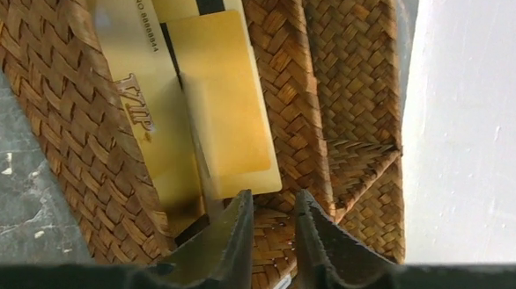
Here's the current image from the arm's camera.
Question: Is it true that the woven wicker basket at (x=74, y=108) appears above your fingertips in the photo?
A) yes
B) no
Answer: A)

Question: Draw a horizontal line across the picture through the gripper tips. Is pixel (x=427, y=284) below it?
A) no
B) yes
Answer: B)

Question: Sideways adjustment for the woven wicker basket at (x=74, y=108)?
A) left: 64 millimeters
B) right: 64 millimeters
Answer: A)

